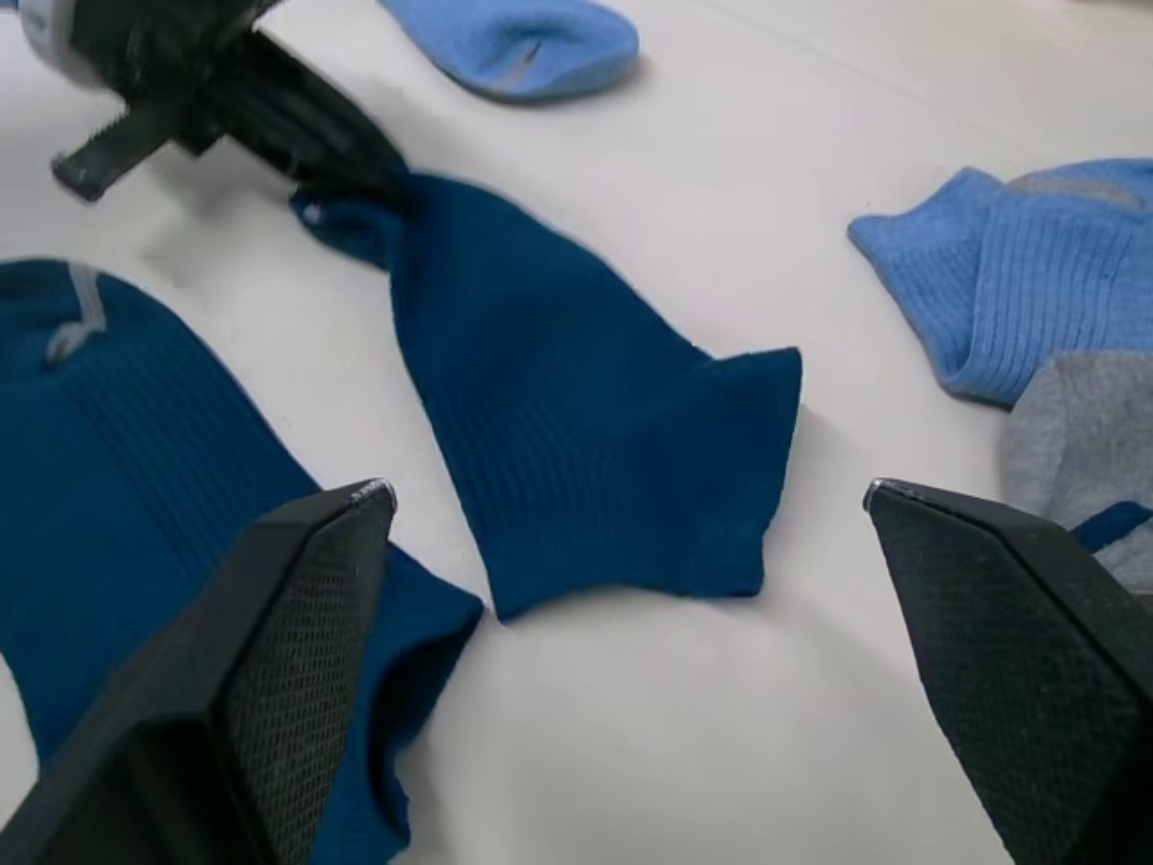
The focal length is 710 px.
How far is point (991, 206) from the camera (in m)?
0.24
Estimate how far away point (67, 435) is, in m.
0.19
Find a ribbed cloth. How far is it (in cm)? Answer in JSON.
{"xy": [1011, 274], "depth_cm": 21.6}
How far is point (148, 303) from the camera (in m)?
0.21
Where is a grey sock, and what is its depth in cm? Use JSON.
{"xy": [1078, 440], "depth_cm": 18.0}
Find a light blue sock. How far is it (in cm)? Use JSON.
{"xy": [510, 49], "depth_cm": 29.6}
